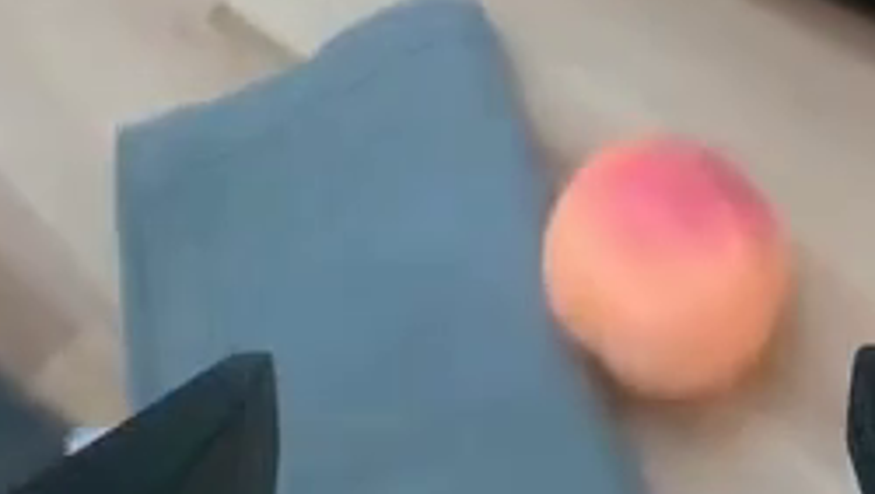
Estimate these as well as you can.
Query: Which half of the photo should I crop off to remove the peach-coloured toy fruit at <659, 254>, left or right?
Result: Right
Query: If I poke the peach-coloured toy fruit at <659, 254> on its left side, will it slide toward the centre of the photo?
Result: No
